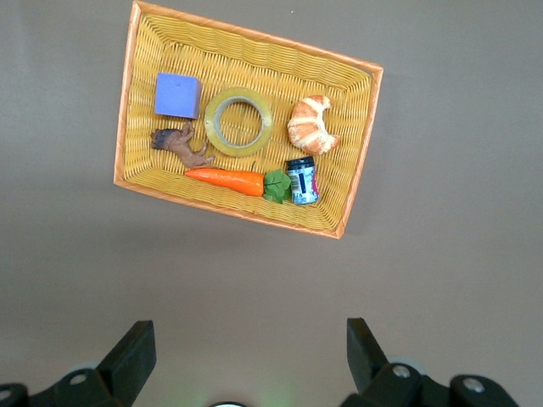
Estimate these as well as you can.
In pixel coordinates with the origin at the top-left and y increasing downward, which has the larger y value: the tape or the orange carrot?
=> The orange carrot.
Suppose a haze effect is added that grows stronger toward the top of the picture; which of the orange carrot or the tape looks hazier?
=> The tape.
